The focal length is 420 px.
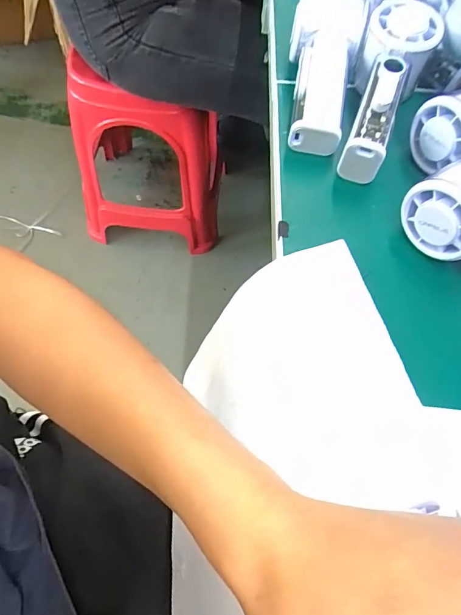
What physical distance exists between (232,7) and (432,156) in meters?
0.52

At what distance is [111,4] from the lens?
644 millimetres

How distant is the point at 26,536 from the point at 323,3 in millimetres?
475

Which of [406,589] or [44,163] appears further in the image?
[44,163]

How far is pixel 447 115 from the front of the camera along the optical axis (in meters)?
0.31

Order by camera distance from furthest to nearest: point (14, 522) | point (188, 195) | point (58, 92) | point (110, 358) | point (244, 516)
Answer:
point (58, 92)
point (188, 195)
point (14, 522)
point (110, 358)
point (244, 516)

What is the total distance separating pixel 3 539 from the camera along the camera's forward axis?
11.78 inches

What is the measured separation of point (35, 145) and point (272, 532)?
5.273 feet

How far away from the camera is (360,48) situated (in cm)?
36.5

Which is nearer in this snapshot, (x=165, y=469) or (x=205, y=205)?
(x=165, y=469)

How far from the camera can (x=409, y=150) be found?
348mm

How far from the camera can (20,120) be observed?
1386mm

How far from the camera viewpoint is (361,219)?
32.3 centimetres

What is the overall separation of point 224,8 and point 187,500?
745 mm

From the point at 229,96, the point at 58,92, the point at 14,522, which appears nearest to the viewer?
the point at 14,522

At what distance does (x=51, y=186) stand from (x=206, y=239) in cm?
77.7

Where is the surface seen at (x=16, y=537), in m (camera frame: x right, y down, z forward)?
(-0.153, 0.164, 0.301)

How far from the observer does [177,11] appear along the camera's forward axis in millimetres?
662

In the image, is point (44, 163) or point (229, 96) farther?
point (44, 163)

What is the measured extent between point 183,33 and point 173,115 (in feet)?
0.56

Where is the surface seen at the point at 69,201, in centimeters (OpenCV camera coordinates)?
(-61.0, -39.9, 158.8)

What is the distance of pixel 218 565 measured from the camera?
145 millimetres

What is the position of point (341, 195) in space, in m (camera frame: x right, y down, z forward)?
(0.088, -0.088, 0.332)
